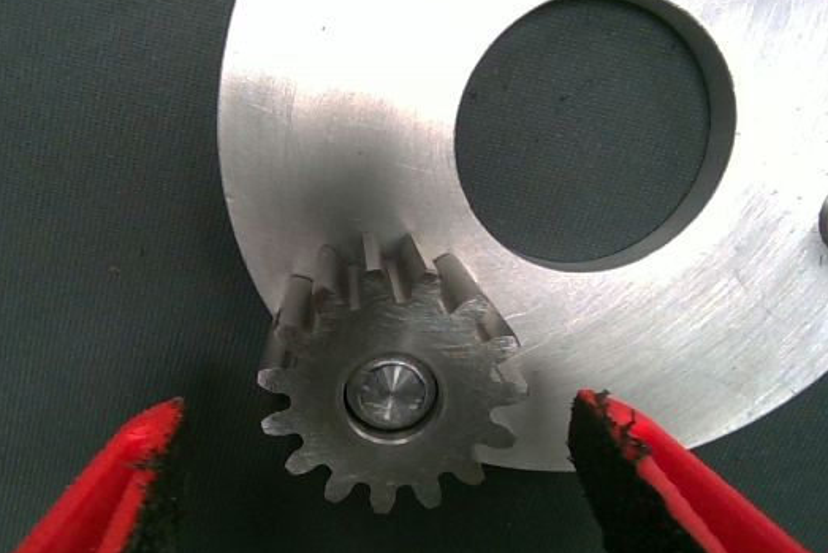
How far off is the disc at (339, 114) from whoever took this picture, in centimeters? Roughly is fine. 11 cm.
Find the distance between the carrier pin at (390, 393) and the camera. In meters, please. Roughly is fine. 0.10 m.
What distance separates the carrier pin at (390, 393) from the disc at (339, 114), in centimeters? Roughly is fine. 5 cm.
